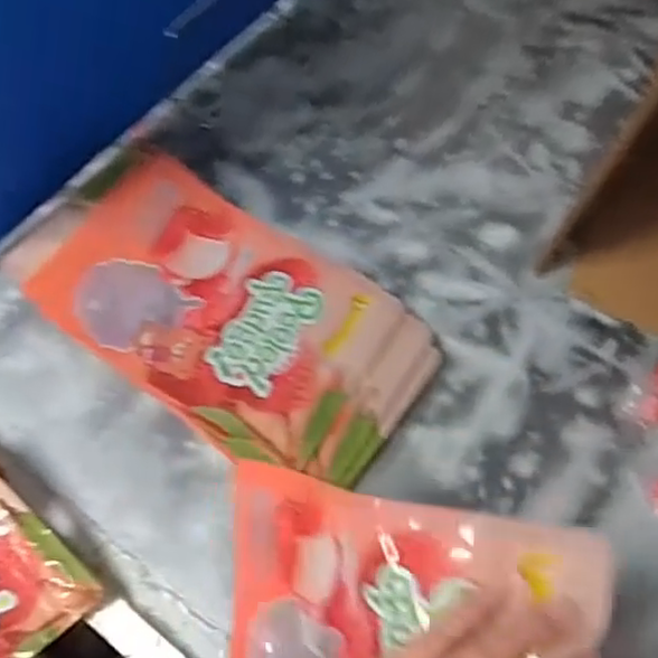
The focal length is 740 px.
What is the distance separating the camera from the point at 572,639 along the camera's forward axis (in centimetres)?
31.0

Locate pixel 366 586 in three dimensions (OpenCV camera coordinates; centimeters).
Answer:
(1.8, 12.6, 34.9)

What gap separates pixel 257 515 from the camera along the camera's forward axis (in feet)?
1.378

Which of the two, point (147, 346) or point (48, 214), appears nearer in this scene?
point (147, 346)

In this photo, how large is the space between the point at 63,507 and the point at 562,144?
50.8cm

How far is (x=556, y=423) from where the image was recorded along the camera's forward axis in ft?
1.828

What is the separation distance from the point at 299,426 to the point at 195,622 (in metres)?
0.148

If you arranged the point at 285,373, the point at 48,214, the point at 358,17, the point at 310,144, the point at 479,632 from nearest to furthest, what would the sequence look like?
1. the point at 479,632
2. the point at 285,373
3. the point at 48,214
4. the point at 310,144
5. the point at 358,17

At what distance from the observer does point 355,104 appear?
2.292 feet

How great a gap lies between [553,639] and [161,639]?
0.252m

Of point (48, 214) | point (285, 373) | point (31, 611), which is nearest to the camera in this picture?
point (31, 611)

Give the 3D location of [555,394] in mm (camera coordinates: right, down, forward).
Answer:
(166, 52, 568)

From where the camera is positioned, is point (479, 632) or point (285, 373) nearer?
point (479, 632)

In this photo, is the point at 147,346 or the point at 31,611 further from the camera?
the point at 147,346

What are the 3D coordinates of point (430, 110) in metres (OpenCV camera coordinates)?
(0.086, -0.188, 0.703)

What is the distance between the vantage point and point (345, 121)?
688mm

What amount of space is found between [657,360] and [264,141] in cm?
35.9

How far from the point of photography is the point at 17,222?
1.897 feet

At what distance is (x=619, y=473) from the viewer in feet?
1.779

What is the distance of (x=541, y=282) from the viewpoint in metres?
0.630

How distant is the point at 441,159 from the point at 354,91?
4.01 inches

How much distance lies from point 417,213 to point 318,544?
34.1 cm

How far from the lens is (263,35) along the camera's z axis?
70.7cm
